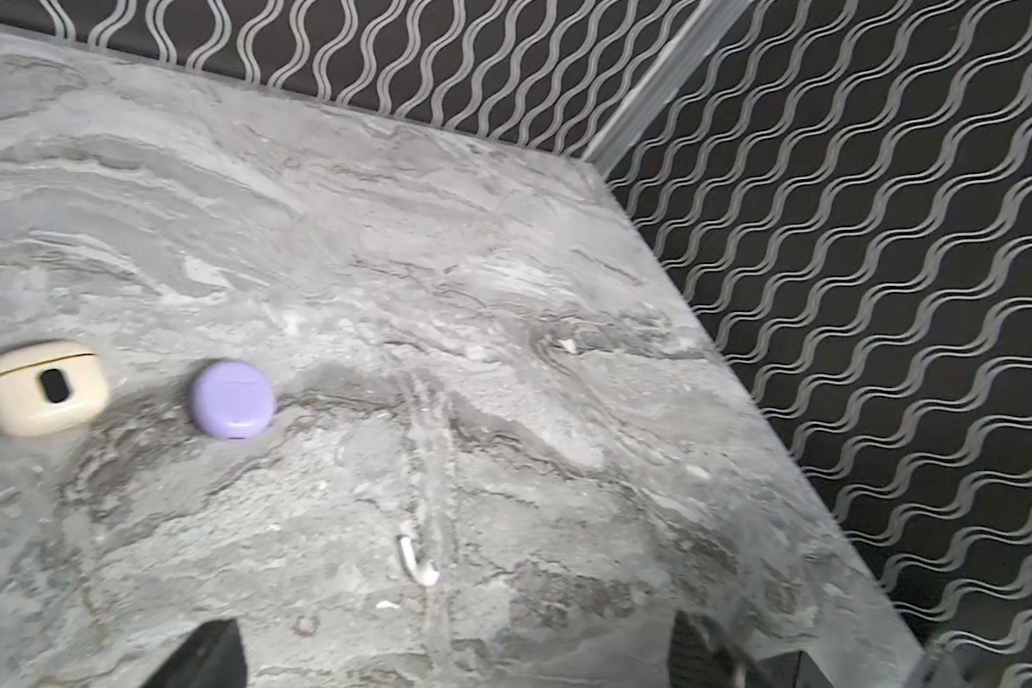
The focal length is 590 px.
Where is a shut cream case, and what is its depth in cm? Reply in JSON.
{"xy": [45, 399], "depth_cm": 29.8}
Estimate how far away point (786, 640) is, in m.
0.53
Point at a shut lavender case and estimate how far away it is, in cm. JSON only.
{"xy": [231, 399], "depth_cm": 35.8}
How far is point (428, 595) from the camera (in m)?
0.37
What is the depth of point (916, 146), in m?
0.66
